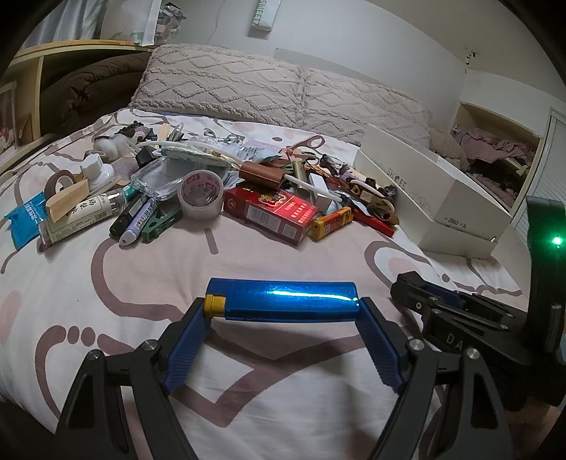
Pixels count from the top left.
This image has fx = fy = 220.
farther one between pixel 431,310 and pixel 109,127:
pixel 109,127
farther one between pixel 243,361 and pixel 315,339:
pixel 315,339
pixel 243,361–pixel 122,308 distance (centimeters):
8.6
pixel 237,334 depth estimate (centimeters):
12.1
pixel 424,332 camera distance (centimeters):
12.0
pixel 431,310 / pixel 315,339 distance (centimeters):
8.3
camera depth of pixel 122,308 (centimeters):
11.1
